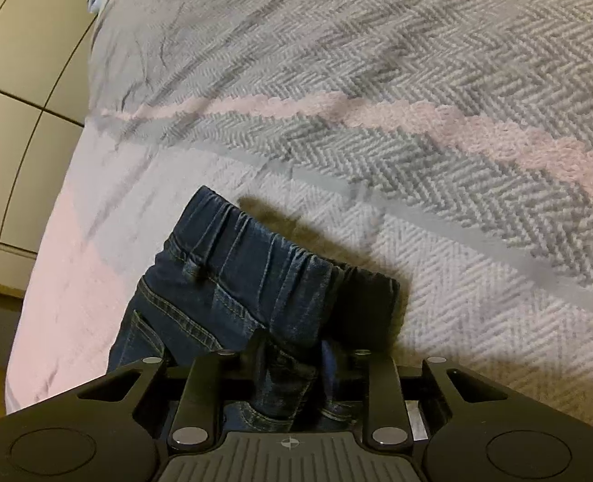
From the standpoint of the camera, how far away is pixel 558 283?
0.419 ft

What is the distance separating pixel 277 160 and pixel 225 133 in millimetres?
96

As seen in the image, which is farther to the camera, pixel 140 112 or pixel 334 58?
pixel 140 112

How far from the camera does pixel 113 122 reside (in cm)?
61.6

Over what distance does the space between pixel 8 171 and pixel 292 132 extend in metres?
1.96

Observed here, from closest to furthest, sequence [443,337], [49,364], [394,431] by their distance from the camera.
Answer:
[394,431]
[443,337]
[49,364]

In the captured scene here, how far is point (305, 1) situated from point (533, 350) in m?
0.38

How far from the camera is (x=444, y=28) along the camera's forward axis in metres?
0.20

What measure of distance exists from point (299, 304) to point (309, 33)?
0.28 m

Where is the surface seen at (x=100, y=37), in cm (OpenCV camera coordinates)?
(-46.5, -50.2, 62.0)

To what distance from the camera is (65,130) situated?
1.50 meters

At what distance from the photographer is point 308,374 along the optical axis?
138 mm

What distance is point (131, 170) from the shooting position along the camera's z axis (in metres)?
0.48

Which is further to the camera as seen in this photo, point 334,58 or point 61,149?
point 61,149

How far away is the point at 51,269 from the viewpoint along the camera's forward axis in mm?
760

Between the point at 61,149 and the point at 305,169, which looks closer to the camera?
the point at 305,169

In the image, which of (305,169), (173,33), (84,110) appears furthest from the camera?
(84,110)

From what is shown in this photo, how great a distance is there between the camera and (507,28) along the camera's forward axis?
0.17m

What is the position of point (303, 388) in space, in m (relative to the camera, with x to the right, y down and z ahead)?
(0.003, 0.063, 0.138)

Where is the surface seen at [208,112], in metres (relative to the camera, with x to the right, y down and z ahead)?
(-0.101, -0.151, 0.372)

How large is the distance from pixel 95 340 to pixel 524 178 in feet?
1.85

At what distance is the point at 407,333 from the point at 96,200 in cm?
61.7

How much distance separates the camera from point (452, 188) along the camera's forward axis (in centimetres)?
17.7
